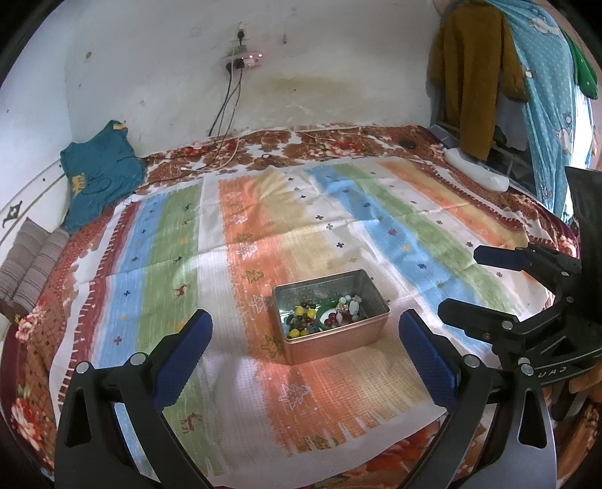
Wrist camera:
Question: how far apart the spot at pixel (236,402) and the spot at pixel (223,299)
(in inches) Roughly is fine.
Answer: Looks like 7 in.

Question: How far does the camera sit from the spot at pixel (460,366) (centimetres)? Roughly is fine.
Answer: 6 cm.

